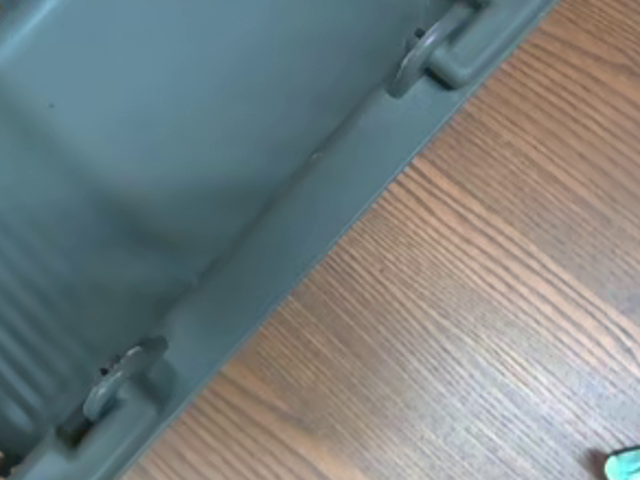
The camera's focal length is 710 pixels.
**Question:** Depth of the spot at pixel (80, 305) from the viewer? Roughly is fine.
**Answer:** 411 millimetres.

**Question:** If I drew a straight line from the spot at pixel (505, 121) to the spot at pixel (215, 325), how long would it be? Roughly is fine.
**Answer:** 329 millimetres.

**Question:** Next, the distance between the spot at pixel (428, 395) and the spot at pixel (80, 305). Roughly is fine.
**Answer:** 207 millimetres.

**Question:** Looking at this photo, is the spot at pixel (211, 353) or the spot at pixel (428, 395) farther from where the picture was taken?
**Answer:** The spot at pixel (428, 395).

**Question:** what depth is the spot at pixel (215, 325) at
Roughly is fine.
**Answer:** 143 millimetres.

**Question:** I'd like the distance from the camera to the spot at pixel (603, 310). Roughly is fine.
**Answer:** 414 millimetres.

**Question:** Where along the depth axis is the spot at pixel (505, 121), counting from the camera? Roughly is fine.
**Answer:** 432 millimetres.

